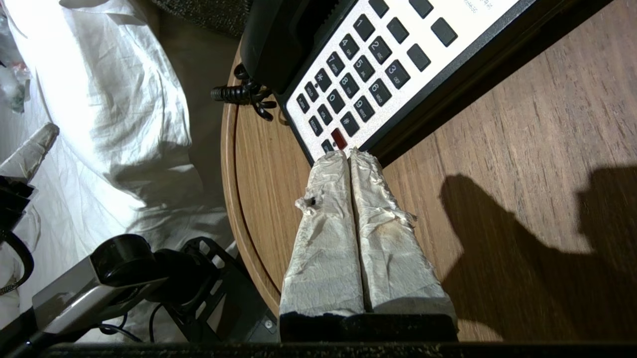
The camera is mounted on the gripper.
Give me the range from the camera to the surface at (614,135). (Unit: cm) 15.6 centimeters
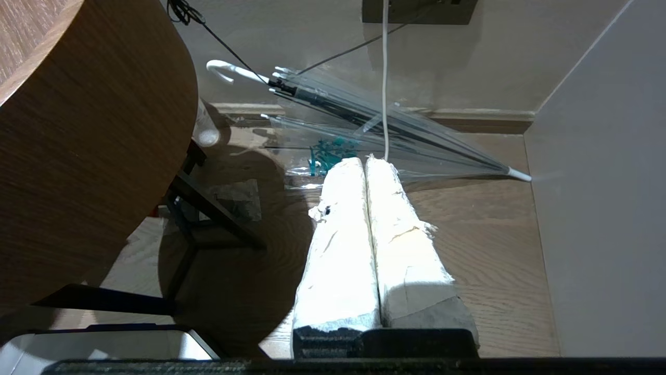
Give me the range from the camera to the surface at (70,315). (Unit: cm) 72.2 centimeters
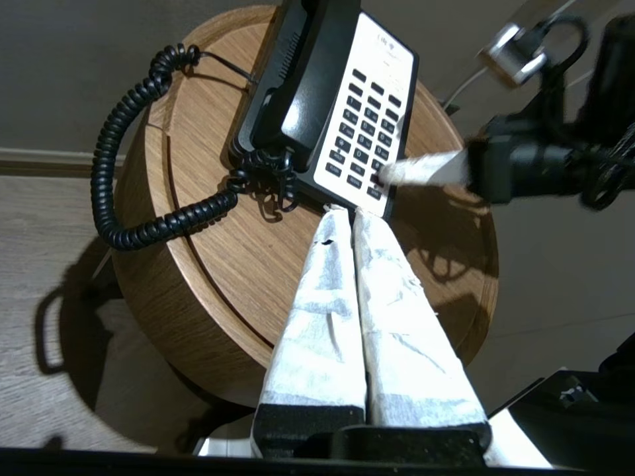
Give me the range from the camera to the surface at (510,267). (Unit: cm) 113.1 centimeters
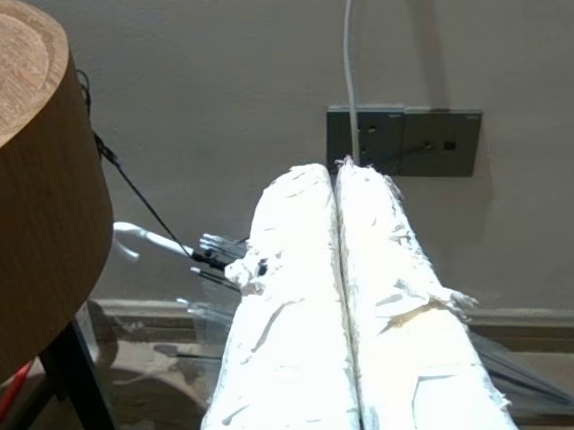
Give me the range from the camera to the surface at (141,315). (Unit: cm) 101.5 centimeters
